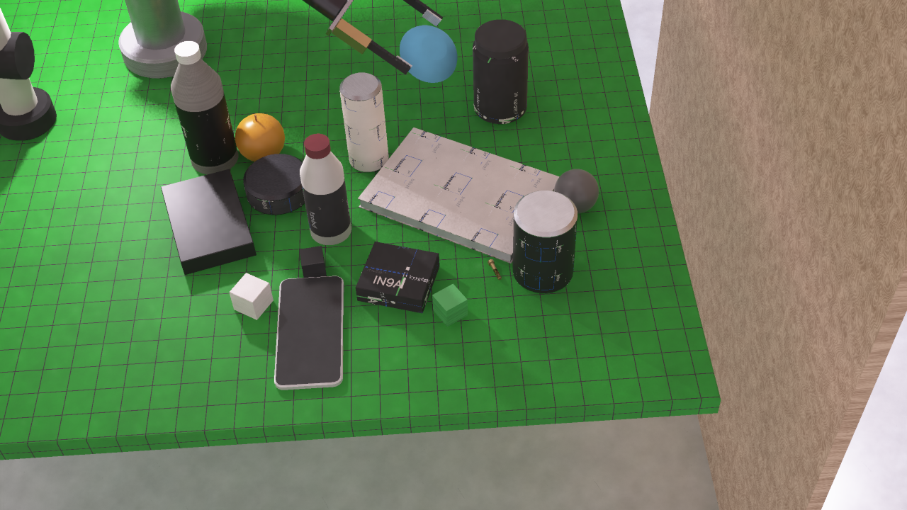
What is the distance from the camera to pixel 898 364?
7.009 feet

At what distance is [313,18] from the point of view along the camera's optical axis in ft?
5.783

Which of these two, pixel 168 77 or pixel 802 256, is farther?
pixel 168 77

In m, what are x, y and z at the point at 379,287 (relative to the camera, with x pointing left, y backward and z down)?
(0.088, -1.375, 0.038)

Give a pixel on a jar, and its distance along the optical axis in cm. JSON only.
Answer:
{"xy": [500, 71], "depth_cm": 151.7}

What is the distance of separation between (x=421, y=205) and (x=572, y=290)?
22.7cm

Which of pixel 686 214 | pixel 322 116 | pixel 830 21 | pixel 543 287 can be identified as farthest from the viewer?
pixel 686 214

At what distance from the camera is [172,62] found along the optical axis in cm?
166.0

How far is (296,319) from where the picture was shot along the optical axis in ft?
4.494

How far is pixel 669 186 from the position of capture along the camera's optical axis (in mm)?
2195

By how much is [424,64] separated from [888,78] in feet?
2.034

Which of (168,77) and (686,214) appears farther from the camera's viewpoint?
(686,214)

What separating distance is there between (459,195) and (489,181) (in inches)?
1.78

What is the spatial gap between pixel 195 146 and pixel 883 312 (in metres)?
0.867

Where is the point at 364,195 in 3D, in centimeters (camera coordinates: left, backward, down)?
(11.5, -149.0, -7.6)

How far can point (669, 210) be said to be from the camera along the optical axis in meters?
1.479

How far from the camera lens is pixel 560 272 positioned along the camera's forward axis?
1.368 m

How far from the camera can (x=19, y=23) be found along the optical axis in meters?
1.777
